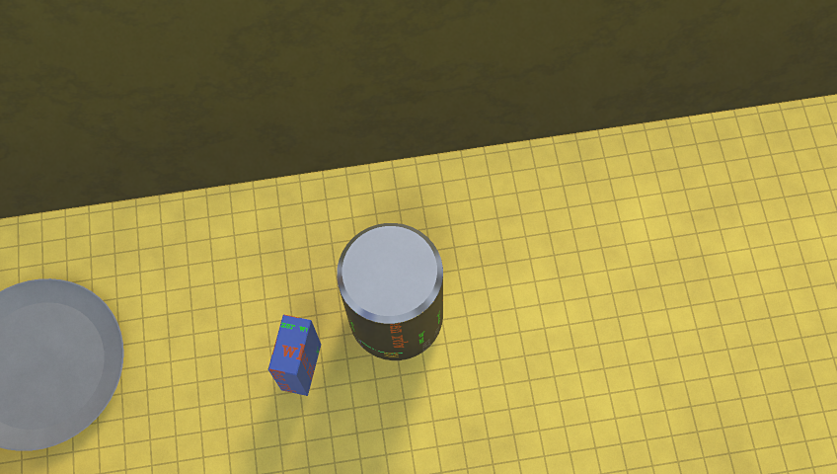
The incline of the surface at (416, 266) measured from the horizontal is 0 degrees.
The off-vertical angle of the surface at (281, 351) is 90 degrees.
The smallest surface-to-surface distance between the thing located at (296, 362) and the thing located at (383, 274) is 26 mm.
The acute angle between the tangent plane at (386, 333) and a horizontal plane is 90 degrees.
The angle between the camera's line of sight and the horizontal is 69 degrees.
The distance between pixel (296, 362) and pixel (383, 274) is 92 mm.
